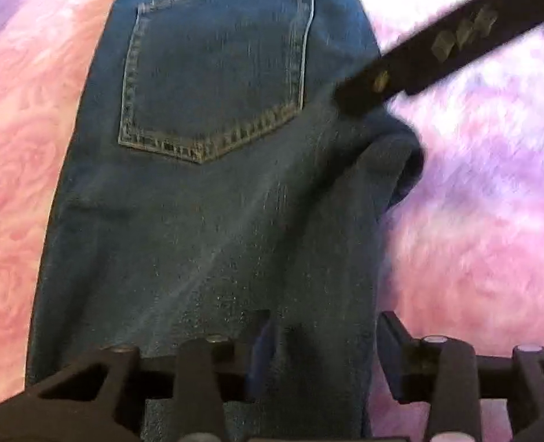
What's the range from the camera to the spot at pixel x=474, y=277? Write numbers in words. Twenty centimetres.
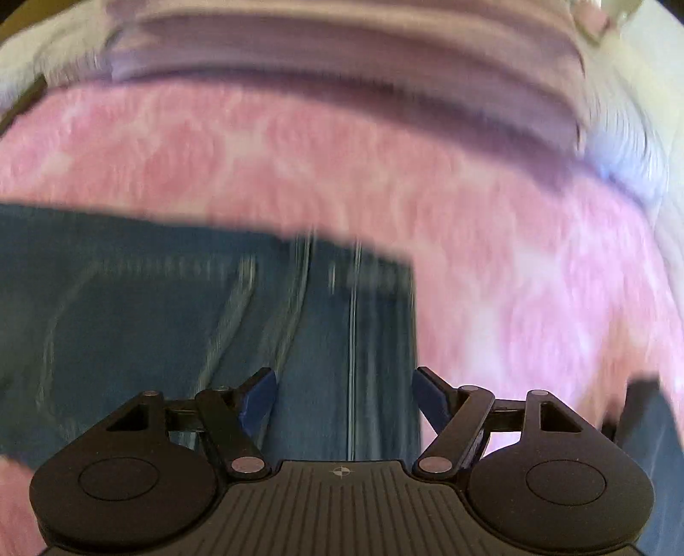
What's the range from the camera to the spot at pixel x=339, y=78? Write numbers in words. Thirty-six centimetres.
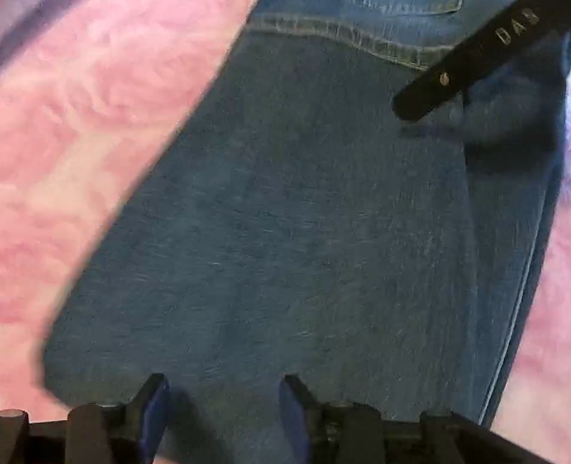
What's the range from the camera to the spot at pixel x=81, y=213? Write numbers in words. Twenty-eight centimetres.
